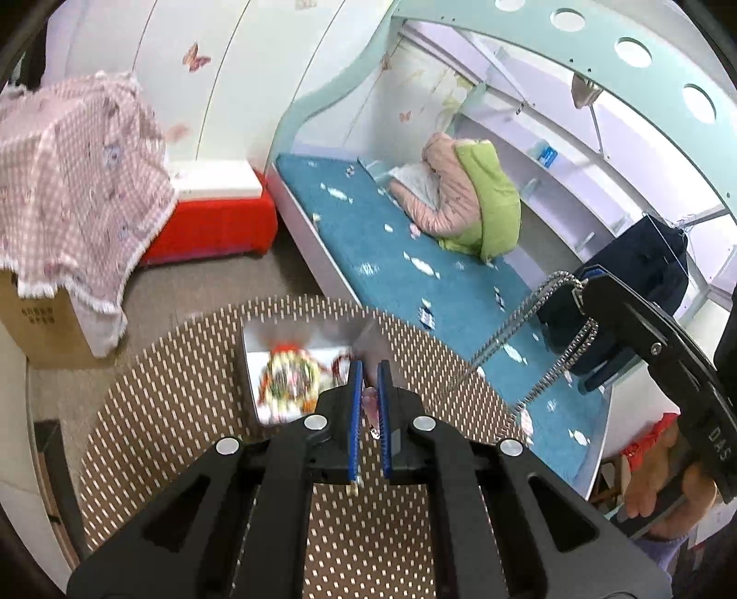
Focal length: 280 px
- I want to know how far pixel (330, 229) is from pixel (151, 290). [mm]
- 810 millimeters
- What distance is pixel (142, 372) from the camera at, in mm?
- 207 millimeters
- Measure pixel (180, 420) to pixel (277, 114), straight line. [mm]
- 1359 millimeters
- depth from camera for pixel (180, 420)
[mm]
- 201 millimeters
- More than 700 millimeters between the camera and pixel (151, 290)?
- Yes
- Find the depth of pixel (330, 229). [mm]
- 1015 millimeters
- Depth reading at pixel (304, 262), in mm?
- 1460 millimeters
